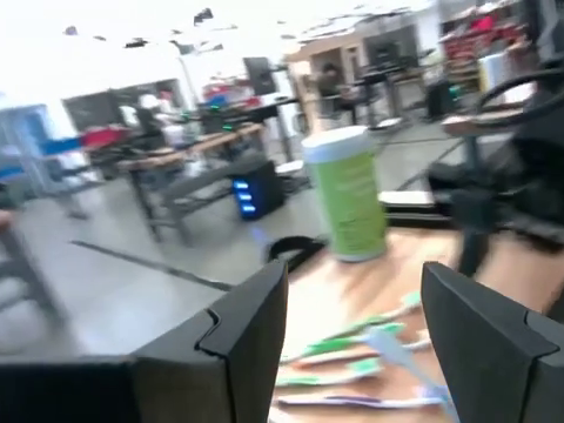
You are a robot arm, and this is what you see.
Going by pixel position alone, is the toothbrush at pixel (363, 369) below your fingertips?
Yes.
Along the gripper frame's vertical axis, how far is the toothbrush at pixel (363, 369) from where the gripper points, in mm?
For the arm to point straight at the toothbrush at pixel (363, 369), its up/down shift in gripper coordinates is 275 mm down.
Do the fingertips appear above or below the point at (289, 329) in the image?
The fingertips appear above the point at (289, 329) in the image.
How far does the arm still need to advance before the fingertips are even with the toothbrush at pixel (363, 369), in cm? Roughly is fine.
Still 27 cm.
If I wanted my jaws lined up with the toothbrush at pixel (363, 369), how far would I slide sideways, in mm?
32 mm to the right to line up with the toothbrush at pixel (363, 369).
